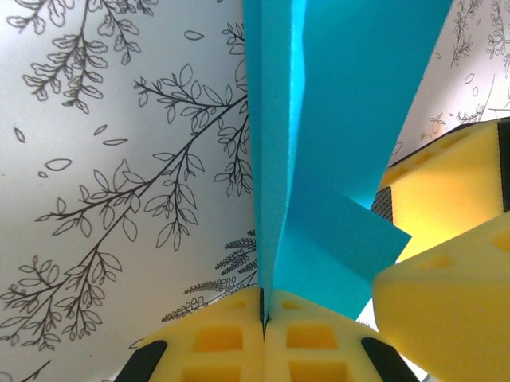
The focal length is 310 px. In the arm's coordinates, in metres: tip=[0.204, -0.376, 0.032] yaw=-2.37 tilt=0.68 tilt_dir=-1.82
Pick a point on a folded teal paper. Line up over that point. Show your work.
Folded teal paper: pixel (343, 95)
Going straight down, the gripper lands at: (236, 286)
Offset right in the image: about 0.028 m
Offset up in the image: about 0.063 m
Image right, in the arm's axes = (cos(yaw), sin(yaw)) = (cos(-2.37), sin(-2.37)) = (-0.717, -0.697)
Image up, in the arm's axes = (-sin(yaw), cos(yaw)) = (0.697, -0.717)
Move = offset right * image right + offset up * image up = 0.028 * (-0.717, -0.697) + 0.063 * (0.697, -0.717) = (0.024, -0.065) m
New position = tip + move = (0.204, -0.376) + (0.024, -0.065) = (0.228, -0.441) m
Length of the move = sqrt(0.024^2 + (-0.065)^2) = 0.069 m
Lined up to begin with (within 0.02 m)? 0.069 >= 0.02, so no
